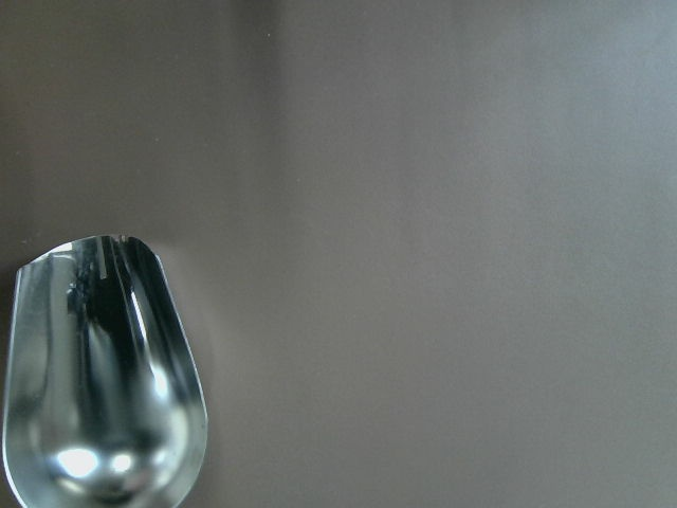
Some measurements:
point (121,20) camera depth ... 0.259m
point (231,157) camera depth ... 0.273m
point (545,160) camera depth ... 0.298m
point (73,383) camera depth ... 0.247m
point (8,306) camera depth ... 0.264m
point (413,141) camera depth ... 0.286m
